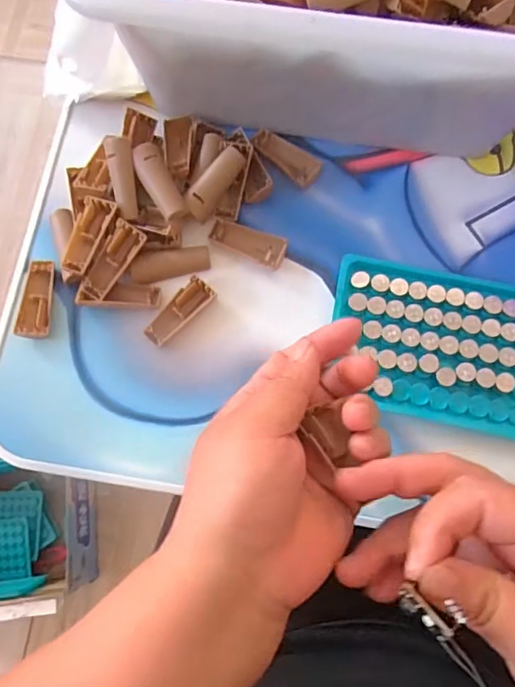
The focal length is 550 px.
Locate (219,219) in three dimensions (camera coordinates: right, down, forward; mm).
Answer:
(-24, -80, 353)

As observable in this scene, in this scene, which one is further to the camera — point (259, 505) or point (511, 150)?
point (511, 150)

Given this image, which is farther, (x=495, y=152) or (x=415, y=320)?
(x=495, y=152)

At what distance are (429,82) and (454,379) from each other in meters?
0.168

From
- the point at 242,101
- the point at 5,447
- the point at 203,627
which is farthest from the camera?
the point at 242,101

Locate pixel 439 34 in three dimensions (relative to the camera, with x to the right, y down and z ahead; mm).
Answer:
(89, -151, 267)

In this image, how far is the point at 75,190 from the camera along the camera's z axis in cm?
35.0

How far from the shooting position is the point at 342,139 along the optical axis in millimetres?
371

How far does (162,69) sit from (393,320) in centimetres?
20.7

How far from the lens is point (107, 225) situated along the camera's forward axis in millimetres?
335

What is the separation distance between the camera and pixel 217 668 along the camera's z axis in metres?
0.199

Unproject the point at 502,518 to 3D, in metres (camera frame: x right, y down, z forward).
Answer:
(0.090, 0.064, 0.201)

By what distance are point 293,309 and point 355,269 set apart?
4.7 cm

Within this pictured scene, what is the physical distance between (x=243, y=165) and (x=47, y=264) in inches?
5.50

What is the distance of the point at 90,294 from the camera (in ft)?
1.103

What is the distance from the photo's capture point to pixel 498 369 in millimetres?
321

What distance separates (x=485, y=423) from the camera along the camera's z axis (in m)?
0.322

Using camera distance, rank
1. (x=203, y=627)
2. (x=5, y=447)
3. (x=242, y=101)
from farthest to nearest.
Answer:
(x=242, y=101)
(x=5, y=447)
(x=203, y=627)

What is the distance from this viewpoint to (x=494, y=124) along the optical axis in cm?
33.8

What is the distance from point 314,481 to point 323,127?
241 mm

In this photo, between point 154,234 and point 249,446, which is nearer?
point 249,446

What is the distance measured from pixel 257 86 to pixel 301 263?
0.114 metres

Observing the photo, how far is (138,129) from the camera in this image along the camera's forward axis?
1.169 feet
